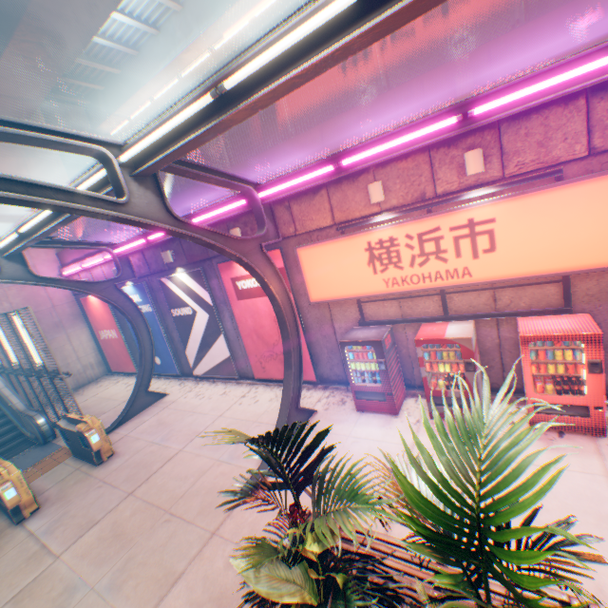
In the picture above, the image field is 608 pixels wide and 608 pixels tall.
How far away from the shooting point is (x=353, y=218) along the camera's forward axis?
7473mm

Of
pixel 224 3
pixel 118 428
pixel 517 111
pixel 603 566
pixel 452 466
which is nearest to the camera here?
pixel 452 466

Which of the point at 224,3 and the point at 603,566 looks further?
the point at 224,3

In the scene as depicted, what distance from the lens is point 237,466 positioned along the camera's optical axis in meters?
7.24

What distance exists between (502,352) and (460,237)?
2813 mm

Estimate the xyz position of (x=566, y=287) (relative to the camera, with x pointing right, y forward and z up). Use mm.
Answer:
(4999, 5785, 316)

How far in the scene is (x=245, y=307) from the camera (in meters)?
10.2

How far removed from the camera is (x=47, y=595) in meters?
5.36

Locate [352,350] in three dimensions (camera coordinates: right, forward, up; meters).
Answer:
(1.24, 7.70, -1.17)

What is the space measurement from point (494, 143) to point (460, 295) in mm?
3047

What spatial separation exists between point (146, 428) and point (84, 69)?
17951 millimetres

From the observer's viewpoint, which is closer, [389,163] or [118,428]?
[389,163]

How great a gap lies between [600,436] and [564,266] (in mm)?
3134

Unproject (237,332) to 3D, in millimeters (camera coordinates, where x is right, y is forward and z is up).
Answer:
(-2391, 11008, -1049)

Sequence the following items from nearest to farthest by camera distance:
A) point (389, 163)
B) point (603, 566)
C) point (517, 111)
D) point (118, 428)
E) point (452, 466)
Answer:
point (452, 466), point (603, 566), point (517, 111), point (389, 163), point (118, 428)

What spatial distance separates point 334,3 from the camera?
8.54 feet

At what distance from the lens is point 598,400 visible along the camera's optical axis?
532 centimetres

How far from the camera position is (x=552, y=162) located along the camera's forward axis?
17.6ft

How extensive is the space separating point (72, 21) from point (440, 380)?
16.5m

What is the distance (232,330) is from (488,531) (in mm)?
9882

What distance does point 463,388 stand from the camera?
6.54 metres

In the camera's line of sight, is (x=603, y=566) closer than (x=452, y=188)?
Yes

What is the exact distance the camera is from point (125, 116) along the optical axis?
58.2ft
